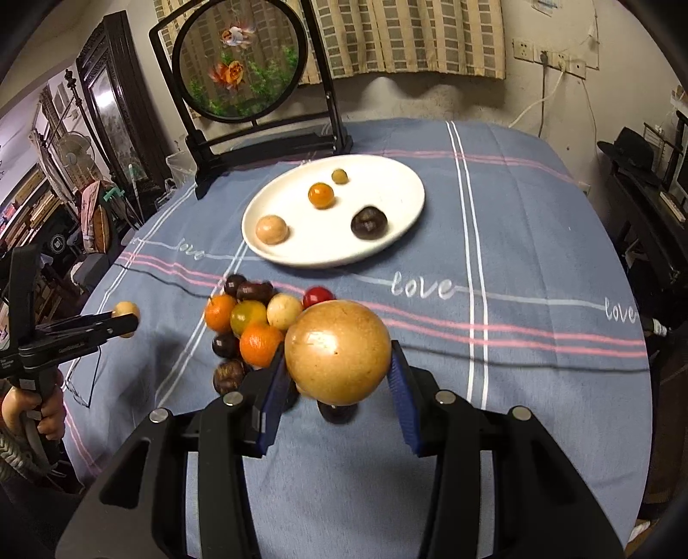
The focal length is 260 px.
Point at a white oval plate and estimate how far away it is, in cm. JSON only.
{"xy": [321, 239], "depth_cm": 33.5}
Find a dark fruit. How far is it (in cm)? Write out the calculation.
Location: (369, 224)
Opposite edges: (357, 237), (382, 212)
Size in the image = √((382 - 357)² + (237 - 212)²) = 35 px
Actual size ≈ 4.3 cm
Depth = focal length × actual size / size in the image = 260 × 4.3 / 35 = 31.9 cm
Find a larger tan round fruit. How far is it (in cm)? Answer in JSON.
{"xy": [338, 348], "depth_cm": 9.7}
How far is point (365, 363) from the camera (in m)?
0.097
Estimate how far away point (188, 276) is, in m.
0.355
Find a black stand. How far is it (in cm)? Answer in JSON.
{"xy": [338, 142], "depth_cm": 43.8}
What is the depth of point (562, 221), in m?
0.256
